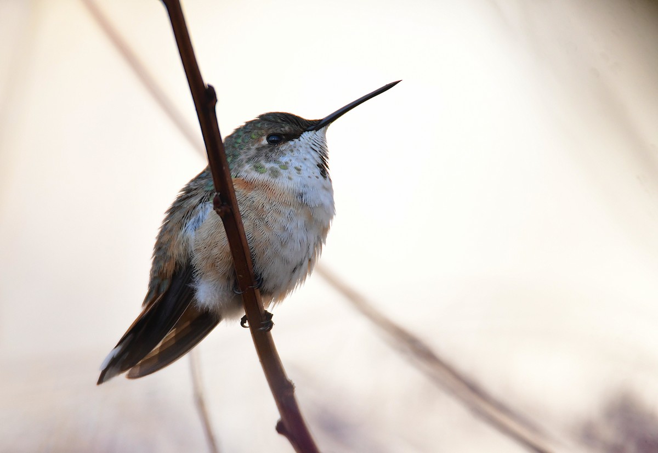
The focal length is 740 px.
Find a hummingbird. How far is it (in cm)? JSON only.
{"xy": [204, 252], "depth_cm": 12.6}
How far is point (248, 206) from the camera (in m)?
0.125
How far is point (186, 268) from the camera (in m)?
0.128
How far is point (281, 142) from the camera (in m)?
0.142
